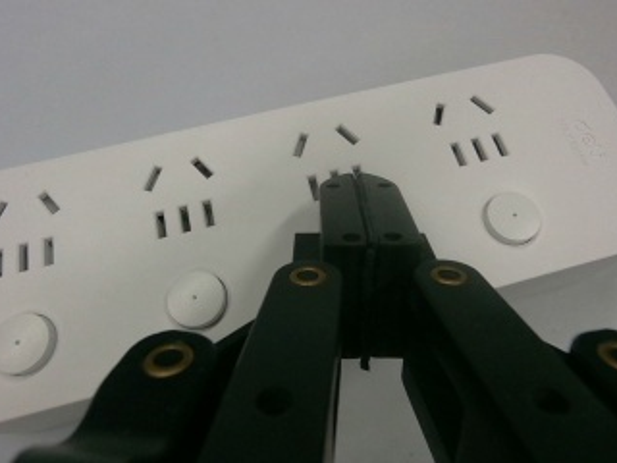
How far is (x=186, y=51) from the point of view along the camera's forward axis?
177 millimetres

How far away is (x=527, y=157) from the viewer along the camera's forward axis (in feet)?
0.38

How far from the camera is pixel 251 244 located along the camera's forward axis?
4.38 inches

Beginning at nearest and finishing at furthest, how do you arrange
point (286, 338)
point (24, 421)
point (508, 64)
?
point (286, 338), point (24, 421), point (508, 64)

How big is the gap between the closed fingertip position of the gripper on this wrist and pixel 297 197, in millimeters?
15

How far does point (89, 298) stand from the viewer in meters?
0.11

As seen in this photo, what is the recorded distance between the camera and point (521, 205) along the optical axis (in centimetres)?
11.0

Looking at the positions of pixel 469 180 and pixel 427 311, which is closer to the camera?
pixel 427 311

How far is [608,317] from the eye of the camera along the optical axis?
12.8 cm

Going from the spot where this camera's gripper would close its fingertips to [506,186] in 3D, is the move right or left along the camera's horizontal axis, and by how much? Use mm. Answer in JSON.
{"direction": "right", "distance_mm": 46}

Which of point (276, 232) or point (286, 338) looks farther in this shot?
point (276, 232)

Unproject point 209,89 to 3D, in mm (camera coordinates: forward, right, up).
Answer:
(169, -40, 57)

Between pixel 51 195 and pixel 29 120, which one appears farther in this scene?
pixel 29 120

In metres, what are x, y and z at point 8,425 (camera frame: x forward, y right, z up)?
(0.101, -0.070, -0.046)

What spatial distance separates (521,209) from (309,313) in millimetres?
74

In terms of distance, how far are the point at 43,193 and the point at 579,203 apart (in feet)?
0.49

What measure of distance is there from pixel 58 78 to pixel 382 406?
177 mm

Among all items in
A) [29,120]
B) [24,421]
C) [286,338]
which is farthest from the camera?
[29,120]

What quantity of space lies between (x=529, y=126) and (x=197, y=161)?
98mm

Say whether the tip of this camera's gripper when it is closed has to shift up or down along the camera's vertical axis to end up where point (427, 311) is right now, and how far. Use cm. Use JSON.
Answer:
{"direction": "down", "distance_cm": 1.8}

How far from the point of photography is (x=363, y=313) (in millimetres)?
83

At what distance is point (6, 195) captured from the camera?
0.12 metres

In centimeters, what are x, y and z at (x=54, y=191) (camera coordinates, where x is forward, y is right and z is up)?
(11.9, -7.0, 1.1)

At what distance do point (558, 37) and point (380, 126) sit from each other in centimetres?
11.0

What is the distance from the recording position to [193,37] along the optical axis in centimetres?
18.0

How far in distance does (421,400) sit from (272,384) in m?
0.04

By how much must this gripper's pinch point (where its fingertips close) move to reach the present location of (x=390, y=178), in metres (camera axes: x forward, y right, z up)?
(0.009, 0.014, 0.010)
